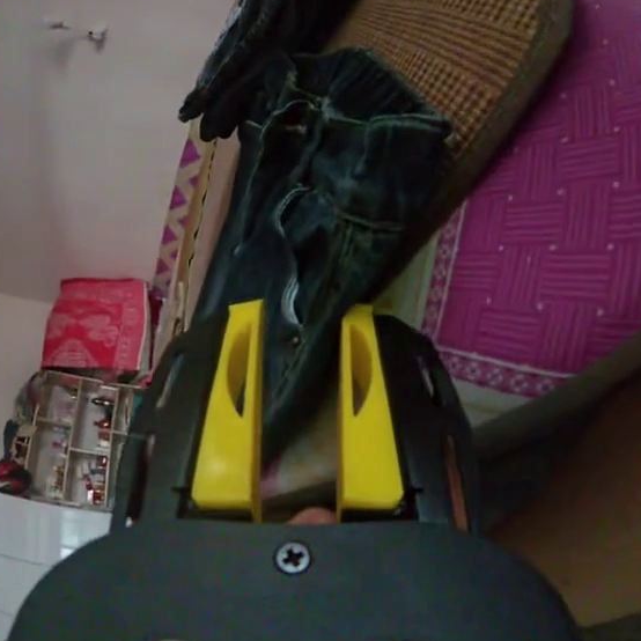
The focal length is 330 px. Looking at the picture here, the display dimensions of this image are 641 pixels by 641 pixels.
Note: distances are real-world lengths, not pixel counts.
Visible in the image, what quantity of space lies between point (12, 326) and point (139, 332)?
1.518 metres

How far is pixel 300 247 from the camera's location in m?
0.232

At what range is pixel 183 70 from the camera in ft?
4.810

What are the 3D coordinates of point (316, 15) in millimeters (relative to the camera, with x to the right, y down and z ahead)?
(0, -384, 309)

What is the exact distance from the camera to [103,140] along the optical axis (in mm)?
1696

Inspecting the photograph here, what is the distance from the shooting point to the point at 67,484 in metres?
2.119

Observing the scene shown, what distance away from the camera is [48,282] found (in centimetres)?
258.4

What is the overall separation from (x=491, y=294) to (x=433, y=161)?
0.066 meters

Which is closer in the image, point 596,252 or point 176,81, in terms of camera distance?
point 596,252

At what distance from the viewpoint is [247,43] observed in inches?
14.19

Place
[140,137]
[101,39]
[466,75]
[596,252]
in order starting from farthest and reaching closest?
[140,137] → [101,39] → [466,75] → [596,252]

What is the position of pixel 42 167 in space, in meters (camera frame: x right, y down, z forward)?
(-1.995, -1.087, 1.689)

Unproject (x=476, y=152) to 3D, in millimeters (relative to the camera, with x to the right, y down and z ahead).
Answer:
(78, -82, 141)

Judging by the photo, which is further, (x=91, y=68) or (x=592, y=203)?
(x=91, y=68)

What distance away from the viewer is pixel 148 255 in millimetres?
2591

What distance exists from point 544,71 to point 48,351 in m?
3.402

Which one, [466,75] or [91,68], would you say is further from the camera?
[91,68]

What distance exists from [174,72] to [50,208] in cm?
150.1

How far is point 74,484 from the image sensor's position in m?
2.163

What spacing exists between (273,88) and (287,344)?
37.8 cm

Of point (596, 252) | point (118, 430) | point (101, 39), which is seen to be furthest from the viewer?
point (118, 430)

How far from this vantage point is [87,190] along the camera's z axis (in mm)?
1956

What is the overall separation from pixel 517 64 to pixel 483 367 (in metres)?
0.146
